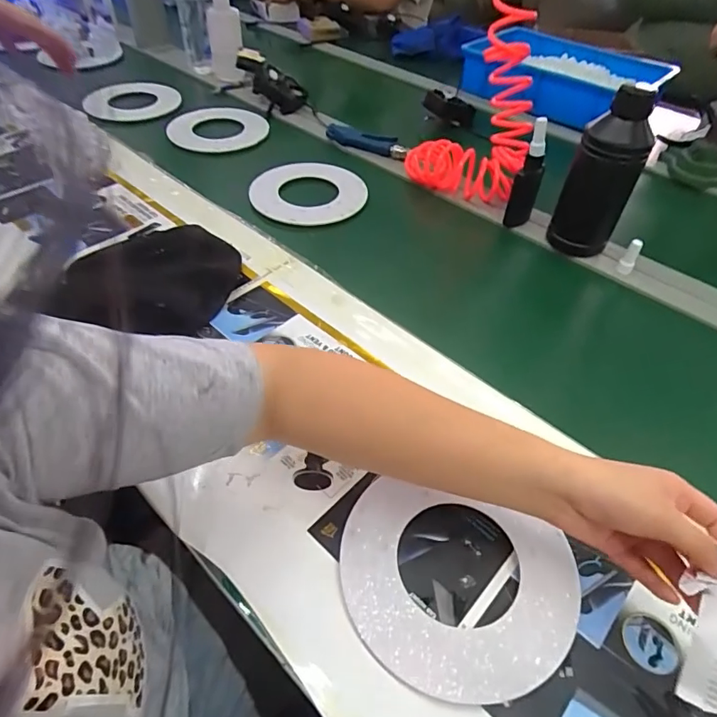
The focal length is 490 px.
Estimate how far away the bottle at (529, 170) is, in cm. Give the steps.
Edges: (546, 118), (513, 228)
Physical size ~ 17.0 cm
Size in the image = sqrt((546 - 513)**2 + (228 - 118)**2) = 115 px
Distance from the camera = focal length * physical size / size in the image = 490 * 17.0 / 115 = 72.4 cm
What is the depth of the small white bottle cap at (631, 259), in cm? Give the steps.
Edges: (637, 238), (622, 274)
Physical size ~ 5.5 cm
Size in the image = sqrt((637 - 622)**2 + (274 - 238)**2) = 39 px
Distance from the camera = focal length * physical size / size in the image = 490 * 5.5 / 39 = 69.1 cm
